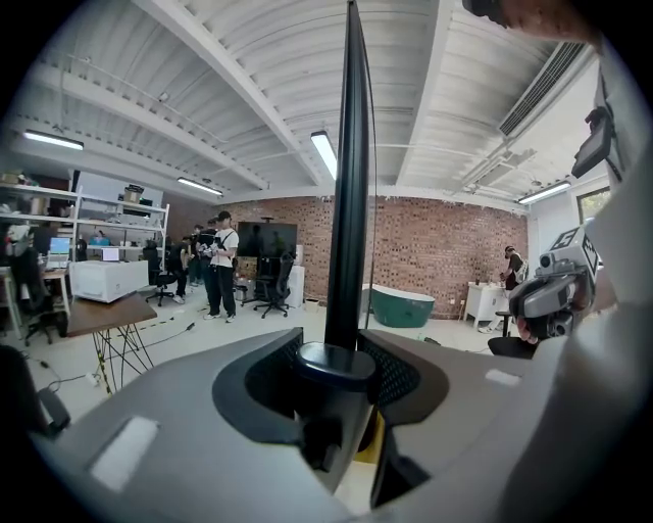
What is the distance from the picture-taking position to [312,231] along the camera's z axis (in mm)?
3329

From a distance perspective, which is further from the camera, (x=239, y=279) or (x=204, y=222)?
(x=204, y=222)

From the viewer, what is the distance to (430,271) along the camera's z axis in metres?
2.766

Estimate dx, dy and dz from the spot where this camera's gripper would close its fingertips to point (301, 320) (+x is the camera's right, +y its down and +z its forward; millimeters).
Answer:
(-496, 1055, 2381)

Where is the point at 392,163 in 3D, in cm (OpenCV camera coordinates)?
(114.9, -169.4, 249.3)

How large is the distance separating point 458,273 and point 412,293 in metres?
1.083

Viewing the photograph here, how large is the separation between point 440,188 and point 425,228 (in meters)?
0.945

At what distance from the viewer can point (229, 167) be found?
8.035 feet

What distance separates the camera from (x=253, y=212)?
3748 millimetres

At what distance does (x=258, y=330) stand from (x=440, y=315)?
3383mm

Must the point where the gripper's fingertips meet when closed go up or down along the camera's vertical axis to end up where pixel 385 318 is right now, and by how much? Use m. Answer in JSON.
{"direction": "down", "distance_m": 1.024}

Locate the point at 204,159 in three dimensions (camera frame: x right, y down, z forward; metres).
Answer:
(-2.563, -1.955, 2.320)

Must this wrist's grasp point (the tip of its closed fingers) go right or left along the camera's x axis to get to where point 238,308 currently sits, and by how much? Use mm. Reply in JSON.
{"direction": "left", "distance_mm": 1740}

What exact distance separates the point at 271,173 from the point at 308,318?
3.202 meters

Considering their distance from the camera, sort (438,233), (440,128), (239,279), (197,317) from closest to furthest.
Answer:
1. (440,128)
2. (197,317)
3. (438,233)
4. (239,279)

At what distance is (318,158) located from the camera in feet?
8.479

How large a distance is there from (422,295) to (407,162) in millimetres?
2376

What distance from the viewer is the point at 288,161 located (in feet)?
8.934

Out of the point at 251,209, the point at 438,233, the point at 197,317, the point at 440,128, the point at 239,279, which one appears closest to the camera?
the point at 440,128

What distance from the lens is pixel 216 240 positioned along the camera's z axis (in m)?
2.041

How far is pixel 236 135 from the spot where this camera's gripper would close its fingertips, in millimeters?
2958

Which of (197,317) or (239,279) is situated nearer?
(197,317)

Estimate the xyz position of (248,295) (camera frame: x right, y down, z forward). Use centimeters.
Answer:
(-183.9, 90.9, 317.5)

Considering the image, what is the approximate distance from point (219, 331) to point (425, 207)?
13.586ft

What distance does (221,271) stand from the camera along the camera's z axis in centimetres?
200.5

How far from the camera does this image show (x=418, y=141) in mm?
1766
